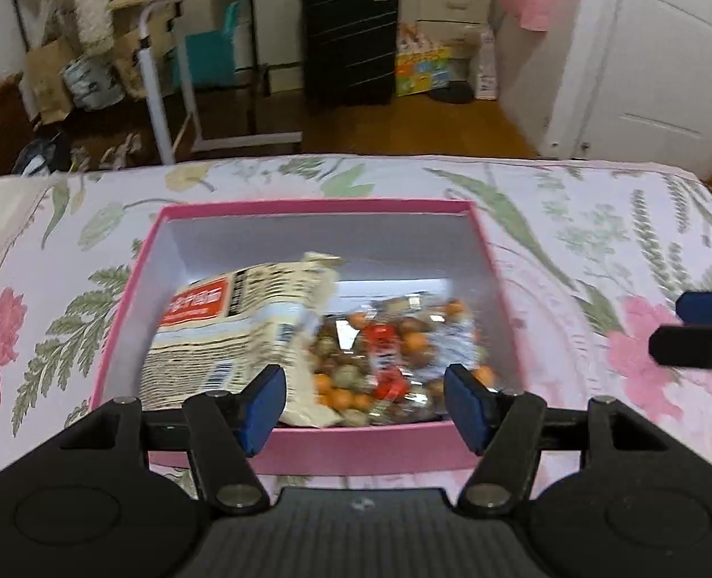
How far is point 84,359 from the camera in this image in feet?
1.200

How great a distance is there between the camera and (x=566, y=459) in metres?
0.308

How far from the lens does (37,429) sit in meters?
0.309

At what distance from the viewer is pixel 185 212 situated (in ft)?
1.187

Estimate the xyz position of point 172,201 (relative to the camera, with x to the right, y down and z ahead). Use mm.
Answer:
(-248, -117, 529)

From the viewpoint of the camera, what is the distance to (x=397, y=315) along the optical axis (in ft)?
1.016

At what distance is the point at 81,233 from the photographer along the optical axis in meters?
0.493

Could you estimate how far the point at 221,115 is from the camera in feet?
4.584

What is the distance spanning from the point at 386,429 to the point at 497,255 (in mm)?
302

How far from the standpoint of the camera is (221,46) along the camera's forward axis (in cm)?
125.3

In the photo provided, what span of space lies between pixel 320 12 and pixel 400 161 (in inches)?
41.29

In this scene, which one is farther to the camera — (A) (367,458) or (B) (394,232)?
(B) (394,232)

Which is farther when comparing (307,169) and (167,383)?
(307,169)

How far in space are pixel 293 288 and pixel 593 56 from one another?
1.391 metres

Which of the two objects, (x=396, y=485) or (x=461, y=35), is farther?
(x=461, y=35)

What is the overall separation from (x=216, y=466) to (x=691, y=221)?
2.379ft

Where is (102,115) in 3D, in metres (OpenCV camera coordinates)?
(-1.017, -0.683, 1.376)
